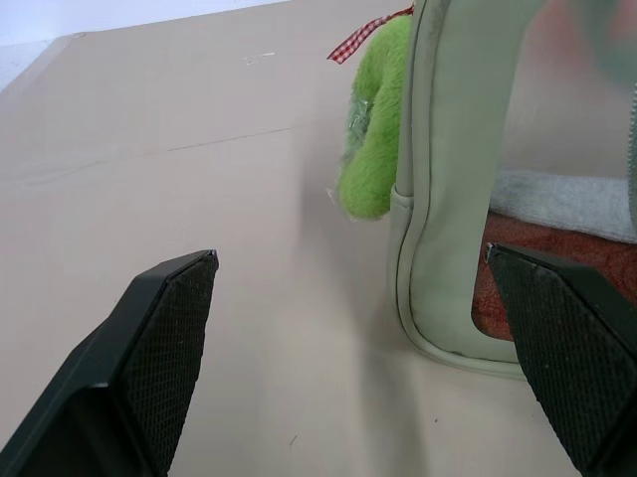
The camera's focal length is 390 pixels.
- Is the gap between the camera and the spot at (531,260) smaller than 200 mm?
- yes
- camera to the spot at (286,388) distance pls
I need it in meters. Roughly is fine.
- About 0.16 m.
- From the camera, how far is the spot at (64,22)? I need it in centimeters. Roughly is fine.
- 56 cm from the camera.
